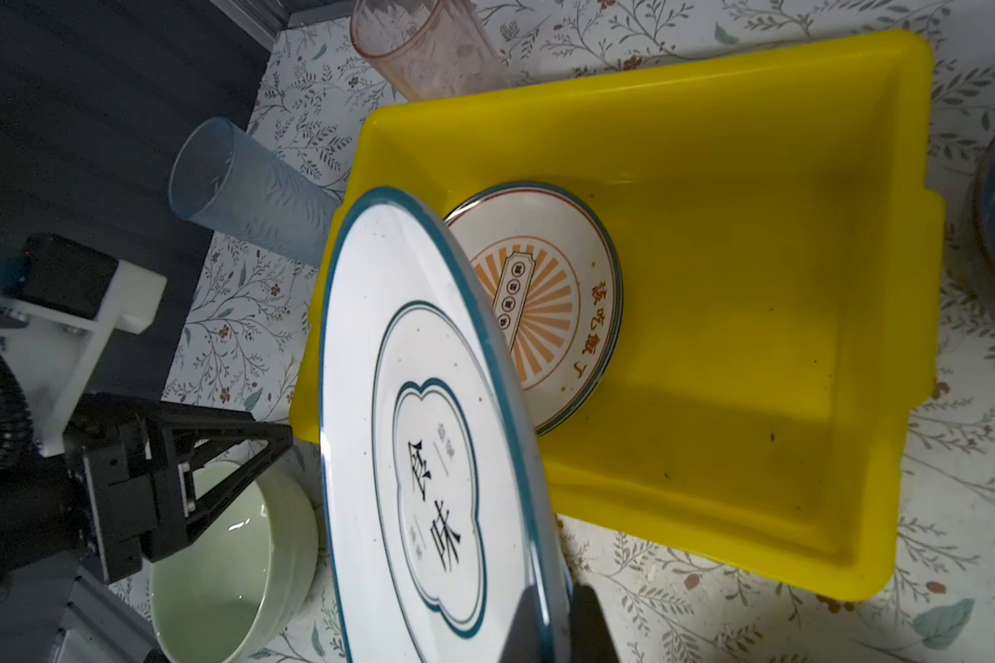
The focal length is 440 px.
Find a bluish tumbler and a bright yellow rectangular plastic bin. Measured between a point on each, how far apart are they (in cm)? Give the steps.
Bluish tumbler: pixel (235, 188), depth ~ 34.7 cm
Bright yellow rectangular plastic bin: pixel (744, 166), depth ~ 30.9 cm
Difference across the image ~ 38.3 cm
Depth difference = 34.7 - 30.9 = 3.8 cm
Distance = sqrt(difference across the image**2 + depth difference**2) = sqrt(38.3**2 + 3.8**2) = 38.5 cm
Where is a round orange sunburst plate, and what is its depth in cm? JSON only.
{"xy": [533, 240], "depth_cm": 35.7}
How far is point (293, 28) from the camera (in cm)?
60.9
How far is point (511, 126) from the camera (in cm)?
31.4
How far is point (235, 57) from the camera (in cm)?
62.6
